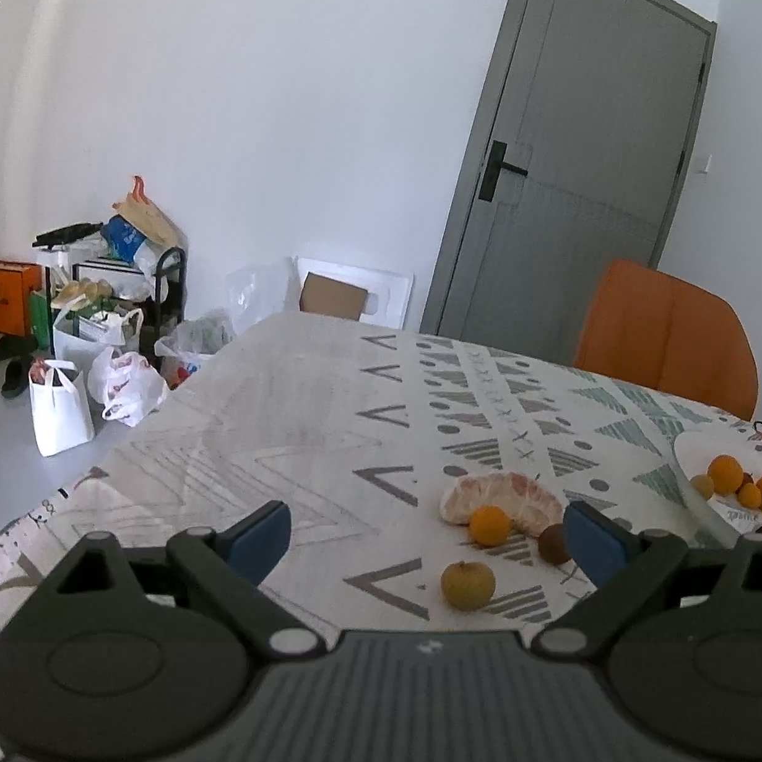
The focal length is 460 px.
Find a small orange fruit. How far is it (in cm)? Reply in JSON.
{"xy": [487, 524], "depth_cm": 26.6}
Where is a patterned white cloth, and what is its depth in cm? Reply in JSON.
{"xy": [353, 423], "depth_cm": 35.2}
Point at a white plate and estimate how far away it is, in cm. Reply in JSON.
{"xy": [697, 449], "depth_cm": 40.1}
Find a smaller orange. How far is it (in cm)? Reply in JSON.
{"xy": [748, 496], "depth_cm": 36.6}
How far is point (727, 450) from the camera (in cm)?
41.6
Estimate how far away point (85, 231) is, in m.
1.397
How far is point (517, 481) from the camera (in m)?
0.304
